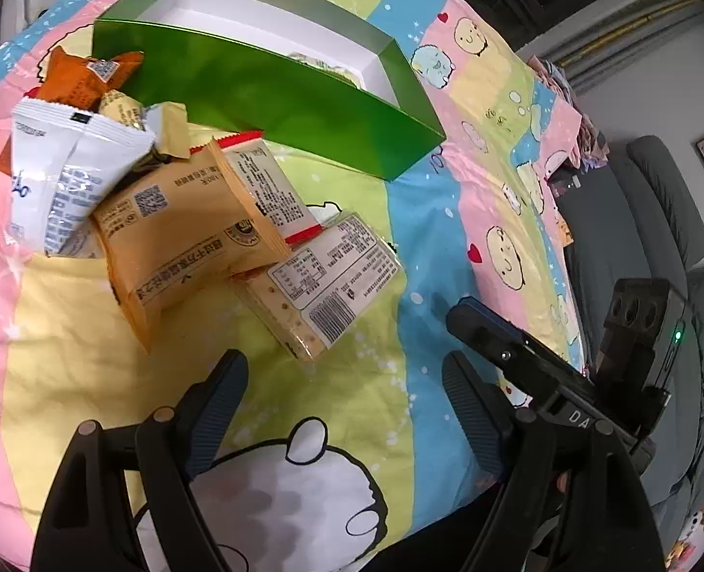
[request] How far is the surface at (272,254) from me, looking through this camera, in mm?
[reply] 146 mm
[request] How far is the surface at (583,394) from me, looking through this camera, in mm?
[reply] 98 mm
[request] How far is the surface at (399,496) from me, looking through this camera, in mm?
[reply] 158 mm
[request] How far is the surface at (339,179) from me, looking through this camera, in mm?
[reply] 231 mm
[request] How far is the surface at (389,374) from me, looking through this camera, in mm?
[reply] 189 mm
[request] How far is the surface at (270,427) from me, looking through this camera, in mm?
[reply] 131 mm
